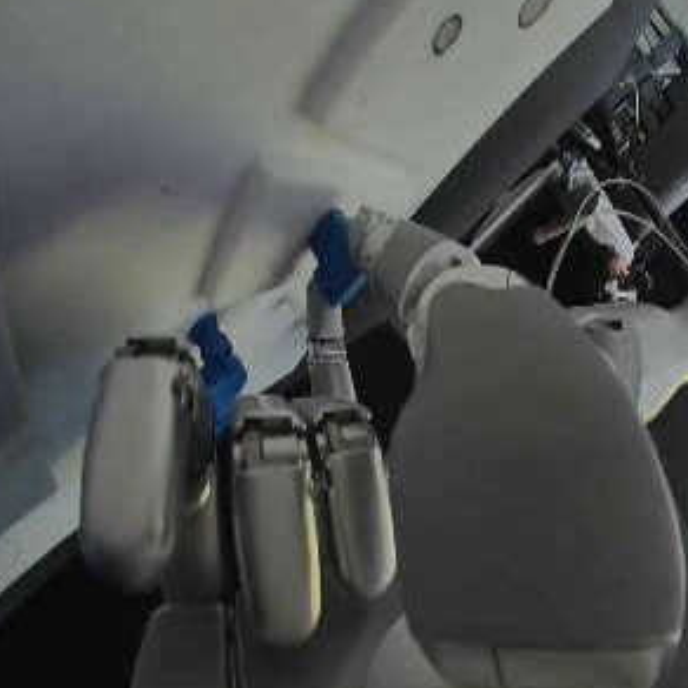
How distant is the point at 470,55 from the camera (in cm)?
9.8

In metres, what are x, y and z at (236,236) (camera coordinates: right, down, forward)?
(-0.035, -0.028, 0.100)

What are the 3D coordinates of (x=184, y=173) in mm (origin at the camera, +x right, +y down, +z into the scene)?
(-42, -35, 73)

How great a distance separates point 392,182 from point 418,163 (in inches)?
0.75

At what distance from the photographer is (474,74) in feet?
0.368

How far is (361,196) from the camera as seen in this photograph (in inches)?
5.51

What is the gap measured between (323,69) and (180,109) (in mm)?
39

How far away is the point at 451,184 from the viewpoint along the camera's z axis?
24.7 centimetres

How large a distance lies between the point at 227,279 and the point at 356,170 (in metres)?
0.061

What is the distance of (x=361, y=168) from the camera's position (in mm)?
124

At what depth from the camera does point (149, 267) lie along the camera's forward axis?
0.285 ft

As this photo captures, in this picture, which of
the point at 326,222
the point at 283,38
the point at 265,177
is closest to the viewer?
the point at 283,38

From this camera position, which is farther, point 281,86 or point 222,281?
point 222,281

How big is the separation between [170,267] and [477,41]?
12.5 centimetres

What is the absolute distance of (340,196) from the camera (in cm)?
12.9

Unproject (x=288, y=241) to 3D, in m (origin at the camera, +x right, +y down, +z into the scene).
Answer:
(-0.023, -0.033, 0.126)

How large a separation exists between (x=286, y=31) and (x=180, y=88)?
0.026 meters

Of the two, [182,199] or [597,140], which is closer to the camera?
[182,199]

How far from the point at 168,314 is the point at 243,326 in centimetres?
6.1

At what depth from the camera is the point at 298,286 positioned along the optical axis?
184mm

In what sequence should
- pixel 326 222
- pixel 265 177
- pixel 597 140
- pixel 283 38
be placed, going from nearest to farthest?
pixel 283 38, pixel 265 177, pixel 326 222, pixel 597 140

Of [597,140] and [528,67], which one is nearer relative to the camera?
[528,67]

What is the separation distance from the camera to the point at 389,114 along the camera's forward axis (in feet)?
0.339
